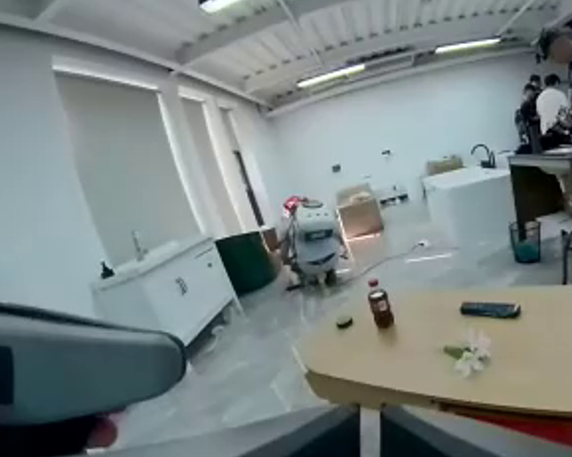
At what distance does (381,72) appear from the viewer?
193.64 inches

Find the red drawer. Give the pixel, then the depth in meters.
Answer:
[539, 428], 0.364 meters

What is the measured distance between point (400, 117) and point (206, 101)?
3216 millimetres

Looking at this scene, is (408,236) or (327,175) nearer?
(408,236)

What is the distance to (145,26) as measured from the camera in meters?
2.80

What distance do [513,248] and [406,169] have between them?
3582 mm

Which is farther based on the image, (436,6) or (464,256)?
(436,6)

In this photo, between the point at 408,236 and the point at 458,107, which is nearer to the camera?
the point at 408,236

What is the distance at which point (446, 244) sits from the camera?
8.566 feet

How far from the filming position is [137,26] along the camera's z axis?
9.011ft

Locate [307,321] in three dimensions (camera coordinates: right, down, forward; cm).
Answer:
(14.1, 68.0, 214.3)

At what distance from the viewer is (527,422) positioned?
383mm

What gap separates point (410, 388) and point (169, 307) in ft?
6.15

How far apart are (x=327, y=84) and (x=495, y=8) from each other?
313.8 cm

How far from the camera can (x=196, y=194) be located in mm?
3771

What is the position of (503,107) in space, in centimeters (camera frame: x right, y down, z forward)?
(374.7, -233.8, 430.7)

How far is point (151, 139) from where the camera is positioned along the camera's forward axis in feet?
10.92

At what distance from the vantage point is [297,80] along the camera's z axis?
5239 millimetres

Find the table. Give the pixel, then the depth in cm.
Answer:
(539, 339), 51.0 cm
